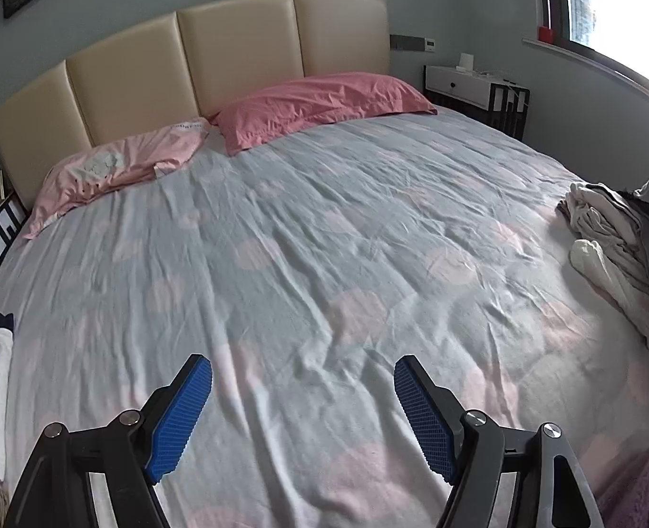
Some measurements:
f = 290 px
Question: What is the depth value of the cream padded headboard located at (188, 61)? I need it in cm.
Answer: About 82.9 centimeters.

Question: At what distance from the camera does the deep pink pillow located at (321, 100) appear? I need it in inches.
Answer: Looks like 32.3 inches.

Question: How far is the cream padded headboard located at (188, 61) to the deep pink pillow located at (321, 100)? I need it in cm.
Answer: That's roughly 56.1 centimeters.

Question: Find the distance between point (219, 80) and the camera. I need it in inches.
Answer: Somewhere near 36.4 inches.

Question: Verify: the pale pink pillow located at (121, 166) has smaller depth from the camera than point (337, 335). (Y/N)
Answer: N

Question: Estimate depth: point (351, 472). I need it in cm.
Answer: I'd estimate 20.1 centimeters.

